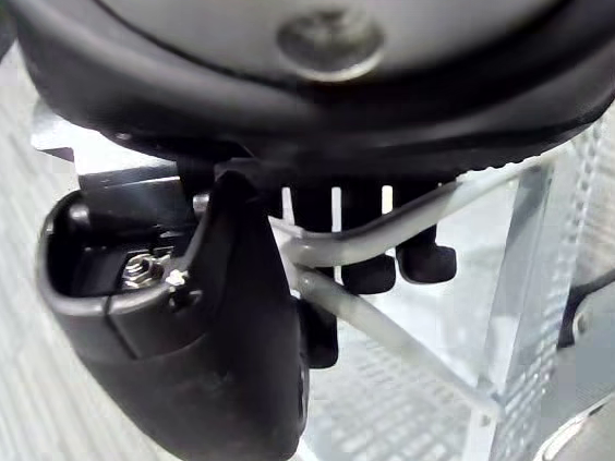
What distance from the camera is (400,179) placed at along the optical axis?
83 millimetres

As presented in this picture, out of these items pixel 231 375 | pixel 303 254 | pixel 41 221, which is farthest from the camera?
pixel 41 221

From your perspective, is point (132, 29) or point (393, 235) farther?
point (393, 235)

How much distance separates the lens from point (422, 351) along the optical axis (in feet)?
0.451

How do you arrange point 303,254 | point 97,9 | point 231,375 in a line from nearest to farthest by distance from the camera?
1. point 97,9
2. point 231,375
3. point 303,254

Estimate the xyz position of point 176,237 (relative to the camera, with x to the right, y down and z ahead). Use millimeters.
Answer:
(-25, 1, 61)

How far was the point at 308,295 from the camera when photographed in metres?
0.102

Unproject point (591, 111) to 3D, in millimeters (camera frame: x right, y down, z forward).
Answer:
(54, -23, 63)

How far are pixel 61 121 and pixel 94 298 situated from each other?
0.037 metres

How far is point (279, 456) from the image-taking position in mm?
92

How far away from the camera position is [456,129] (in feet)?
0.187

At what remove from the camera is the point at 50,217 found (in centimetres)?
6.0

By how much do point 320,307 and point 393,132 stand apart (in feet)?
0.229

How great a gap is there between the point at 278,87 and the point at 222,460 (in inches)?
3.44

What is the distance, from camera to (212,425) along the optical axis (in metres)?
0.069

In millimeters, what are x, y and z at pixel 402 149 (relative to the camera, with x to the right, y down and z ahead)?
(18, -15, 62)

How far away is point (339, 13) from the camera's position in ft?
0.140

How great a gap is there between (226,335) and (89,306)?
2.2 cm

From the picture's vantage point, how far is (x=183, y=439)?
0.071m

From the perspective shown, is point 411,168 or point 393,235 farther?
point 393,235
